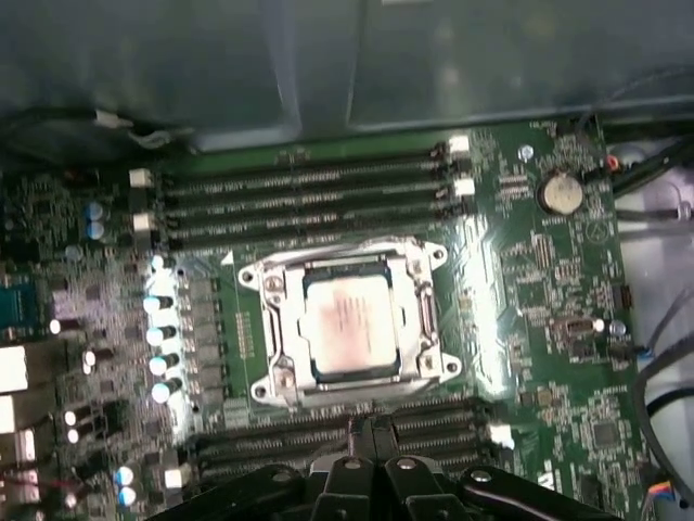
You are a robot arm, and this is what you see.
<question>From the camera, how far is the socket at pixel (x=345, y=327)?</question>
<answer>20.5 cm</answer>
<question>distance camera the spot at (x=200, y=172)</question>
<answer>21.2 cm</answer>
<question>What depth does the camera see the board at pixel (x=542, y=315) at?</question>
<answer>21.8 cm</answer>
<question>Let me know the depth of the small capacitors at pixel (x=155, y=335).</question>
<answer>20.0 cm</answer>
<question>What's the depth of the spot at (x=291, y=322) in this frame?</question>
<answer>20.6 cm</answer>
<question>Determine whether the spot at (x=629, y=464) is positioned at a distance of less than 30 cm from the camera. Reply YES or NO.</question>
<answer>YES</answer>
